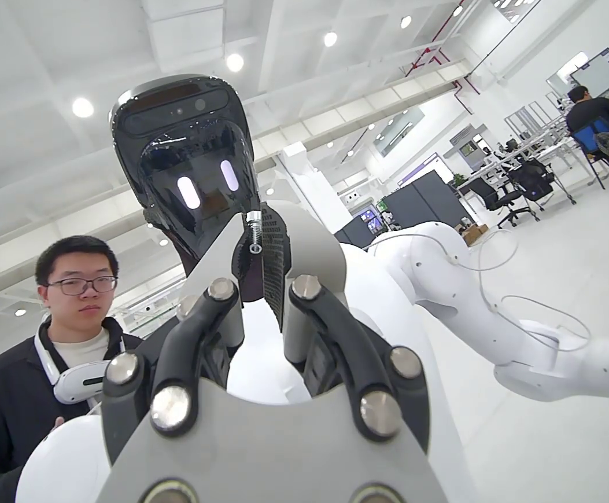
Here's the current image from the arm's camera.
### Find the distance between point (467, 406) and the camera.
Maybe 1.82 m.

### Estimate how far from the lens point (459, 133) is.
I'd say 6.24 m.

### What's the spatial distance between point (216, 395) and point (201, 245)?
~0.28 m

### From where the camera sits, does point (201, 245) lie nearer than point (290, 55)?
Yep.

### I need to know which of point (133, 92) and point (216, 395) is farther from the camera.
Point (133, 92).

